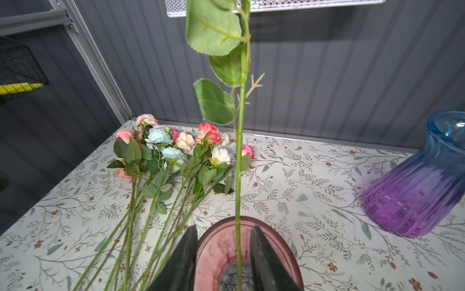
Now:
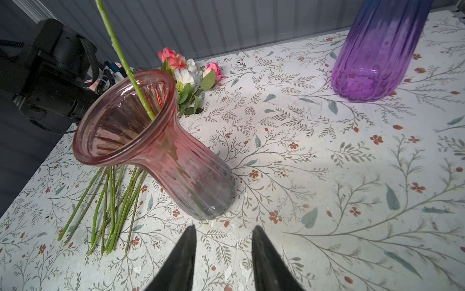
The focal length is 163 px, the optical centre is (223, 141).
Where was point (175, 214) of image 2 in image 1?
out of view
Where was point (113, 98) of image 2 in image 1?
moved
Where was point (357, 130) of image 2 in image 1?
[394, 267]
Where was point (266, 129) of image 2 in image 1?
[301, 236]
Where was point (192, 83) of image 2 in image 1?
[228, 162]
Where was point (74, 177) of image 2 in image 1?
[76, 236]
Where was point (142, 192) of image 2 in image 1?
hidden
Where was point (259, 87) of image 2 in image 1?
[290, 182]
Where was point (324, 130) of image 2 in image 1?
[361, 257]
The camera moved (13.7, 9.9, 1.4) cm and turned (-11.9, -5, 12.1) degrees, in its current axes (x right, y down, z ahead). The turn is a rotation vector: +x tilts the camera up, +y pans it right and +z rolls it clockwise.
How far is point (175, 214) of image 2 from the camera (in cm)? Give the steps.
In image 1: out of view, so can't triangulate
Estimated depth ≈ 30.9 cm
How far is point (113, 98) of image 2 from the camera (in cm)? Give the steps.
In image 1: it moved, so can't triangulate
Estimated depth ≈ 16.9 cm
